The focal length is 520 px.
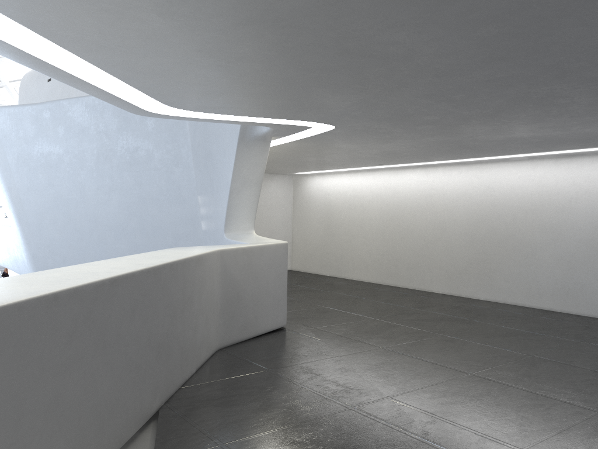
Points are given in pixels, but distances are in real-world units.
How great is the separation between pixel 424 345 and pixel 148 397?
5270 millimetres

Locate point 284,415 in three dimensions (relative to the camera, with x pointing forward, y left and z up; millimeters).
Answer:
(5859, 168, -2157)

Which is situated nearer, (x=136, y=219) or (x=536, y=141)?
(x=536, y=141)

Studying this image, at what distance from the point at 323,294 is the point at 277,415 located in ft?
29.7

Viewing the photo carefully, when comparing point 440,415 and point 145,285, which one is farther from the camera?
point 440,415

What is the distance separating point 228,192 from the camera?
11628 millimetres

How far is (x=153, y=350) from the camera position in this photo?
226 inches

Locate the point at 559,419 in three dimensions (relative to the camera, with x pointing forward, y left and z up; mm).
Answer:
(5906, -2967, -2221)

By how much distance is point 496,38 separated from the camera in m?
4.73

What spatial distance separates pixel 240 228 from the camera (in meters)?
12.2

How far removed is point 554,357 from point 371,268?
934 centimetres

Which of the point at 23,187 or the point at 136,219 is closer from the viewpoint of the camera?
the point at 136,219

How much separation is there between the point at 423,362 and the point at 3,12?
23.0 ft

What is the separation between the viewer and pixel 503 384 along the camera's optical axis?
23.3 ft

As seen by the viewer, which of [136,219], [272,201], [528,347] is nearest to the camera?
[528,347]

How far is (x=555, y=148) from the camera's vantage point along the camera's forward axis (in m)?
11.4

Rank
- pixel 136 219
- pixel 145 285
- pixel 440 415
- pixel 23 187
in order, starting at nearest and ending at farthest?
pixel 145 285 < pixel 440 415 < pixel 136 219 < pixel 23 187

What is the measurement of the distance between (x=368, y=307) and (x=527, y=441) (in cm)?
764

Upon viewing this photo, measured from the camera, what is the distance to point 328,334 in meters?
9.91

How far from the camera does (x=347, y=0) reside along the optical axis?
12.5 feet

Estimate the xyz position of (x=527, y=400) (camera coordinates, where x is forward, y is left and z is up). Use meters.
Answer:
(6.51, -2.87, -2.21)

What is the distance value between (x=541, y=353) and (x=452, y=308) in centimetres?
412

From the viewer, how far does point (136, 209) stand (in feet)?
49.5
